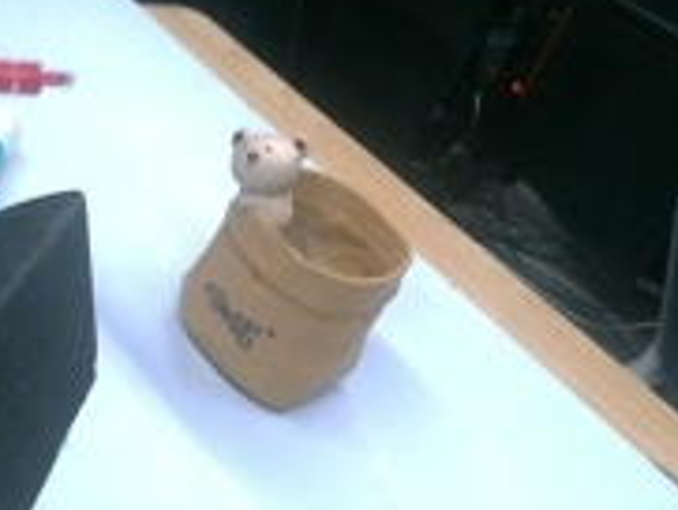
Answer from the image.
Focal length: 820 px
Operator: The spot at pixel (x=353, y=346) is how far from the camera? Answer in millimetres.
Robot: 344 mm.
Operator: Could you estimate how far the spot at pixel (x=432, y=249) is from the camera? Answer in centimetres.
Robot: 55.6 cm.
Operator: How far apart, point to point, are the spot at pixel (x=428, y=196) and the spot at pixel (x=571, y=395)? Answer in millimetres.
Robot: 1639 mm.
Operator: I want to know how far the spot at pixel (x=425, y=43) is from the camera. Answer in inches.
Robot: 63.6 in.
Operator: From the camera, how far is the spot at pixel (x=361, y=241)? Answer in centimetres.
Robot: 36.7 cm.
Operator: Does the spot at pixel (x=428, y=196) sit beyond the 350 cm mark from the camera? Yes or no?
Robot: No.
